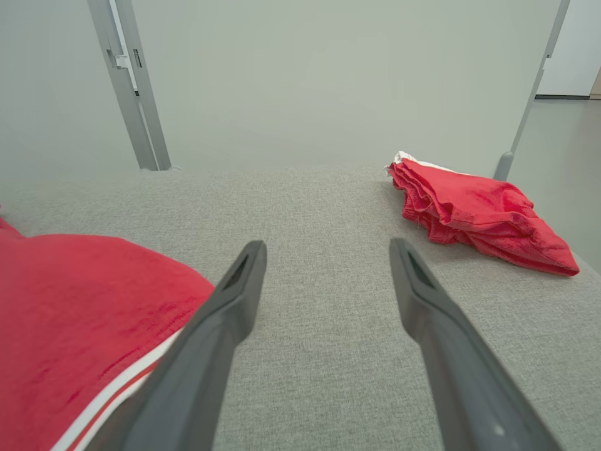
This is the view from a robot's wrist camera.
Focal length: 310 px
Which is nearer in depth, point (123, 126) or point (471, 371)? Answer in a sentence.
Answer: Comparing point (123, 126) with point (471, 371), the nearer to the camera is point (471, 371).
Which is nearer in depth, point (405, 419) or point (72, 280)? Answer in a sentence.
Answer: Comparing point (405, 419) with point (72, 280), the nearer to the camera is point (405, 419).
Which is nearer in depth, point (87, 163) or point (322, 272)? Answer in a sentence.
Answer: Comparing point (87, 163) with point (322, 272), the nearer to the camera is point (322, 272).
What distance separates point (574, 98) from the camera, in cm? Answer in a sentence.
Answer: The distance between the lens and point (574, 98) is 271.4 centimetres.
